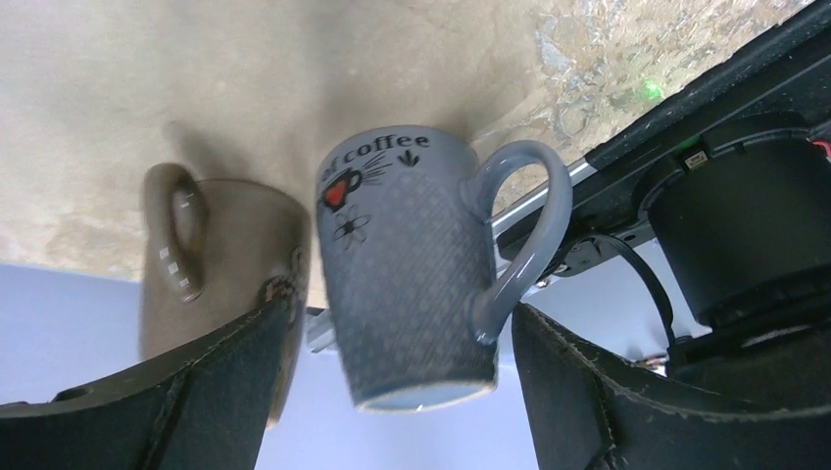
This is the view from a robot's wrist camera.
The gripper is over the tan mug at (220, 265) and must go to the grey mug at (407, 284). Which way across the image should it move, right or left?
right
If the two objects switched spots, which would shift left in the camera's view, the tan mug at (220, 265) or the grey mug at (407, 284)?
the grey mug
